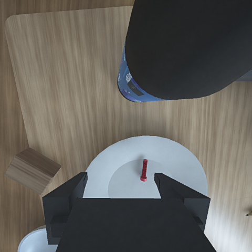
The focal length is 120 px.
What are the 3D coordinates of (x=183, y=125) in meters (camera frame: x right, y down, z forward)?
(0.079, 0.000, 0.184)

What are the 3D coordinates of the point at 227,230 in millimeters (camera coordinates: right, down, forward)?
(168, 179, 228)

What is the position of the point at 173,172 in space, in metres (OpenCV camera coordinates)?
(0.068, 0.069, 0.189)

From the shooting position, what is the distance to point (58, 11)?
0.139 m

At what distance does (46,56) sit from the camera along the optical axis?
14.4 cm

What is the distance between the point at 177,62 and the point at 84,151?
0.163 meters

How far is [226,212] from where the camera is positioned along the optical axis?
0.723ft

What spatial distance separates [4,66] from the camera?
0.460 feet

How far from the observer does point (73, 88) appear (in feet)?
0.509

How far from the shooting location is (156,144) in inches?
6.56

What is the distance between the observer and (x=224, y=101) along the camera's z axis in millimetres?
185

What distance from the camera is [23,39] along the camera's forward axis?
0.137m

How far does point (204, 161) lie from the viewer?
7.79 inches
